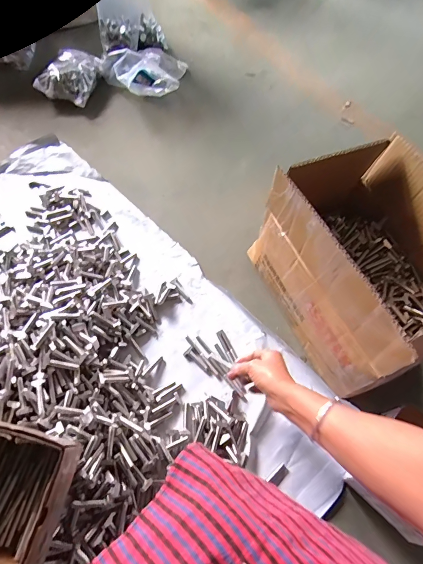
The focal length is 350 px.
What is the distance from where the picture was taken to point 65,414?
0.540 metres

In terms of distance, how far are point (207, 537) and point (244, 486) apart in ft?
0.196

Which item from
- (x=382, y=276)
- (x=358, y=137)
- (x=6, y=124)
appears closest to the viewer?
(x=382, y=276)

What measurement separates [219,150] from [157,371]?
613 mm

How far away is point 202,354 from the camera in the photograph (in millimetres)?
670

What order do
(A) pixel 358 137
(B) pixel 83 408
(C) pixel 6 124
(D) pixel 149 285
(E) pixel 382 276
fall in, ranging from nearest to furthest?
(B) pixel 83 408, (E) pixel 382 276, (D) pixel 149 285, (C) pixel 6 124, (A) pixel 358 137

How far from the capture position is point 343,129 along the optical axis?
3.341ft

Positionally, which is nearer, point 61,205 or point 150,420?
point 150,420

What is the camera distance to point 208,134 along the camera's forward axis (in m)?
0.951

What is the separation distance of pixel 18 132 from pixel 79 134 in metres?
0.153

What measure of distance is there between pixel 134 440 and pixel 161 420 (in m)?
0.060

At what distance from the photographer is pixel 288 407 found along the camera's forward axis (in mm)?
462

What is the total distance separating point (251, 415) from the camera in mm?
623

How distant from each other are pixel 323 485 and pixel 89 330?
0.471 meters

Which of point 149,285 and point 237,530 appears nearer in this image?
point 237,530

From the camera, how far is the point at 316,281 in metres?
0.571

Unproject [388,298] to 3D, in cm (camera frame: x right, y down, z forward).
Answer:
(31.5, 2.9, 62.8)

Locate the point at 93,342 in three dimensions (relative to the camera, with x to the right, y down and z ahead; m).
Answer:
(-0.196, 0.101, 0.589)

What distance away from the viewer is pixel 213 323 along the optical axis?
70.3 cm

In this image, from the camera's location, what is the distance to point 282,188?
0.562 metres

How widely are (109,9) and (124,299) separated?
0.858 meters

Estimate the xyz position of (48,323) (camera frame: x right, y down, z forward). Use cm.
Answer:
(-27.3, 6.9, 59.3)

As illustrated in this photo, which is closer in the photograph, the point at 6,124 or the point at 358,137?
the point at 6,124
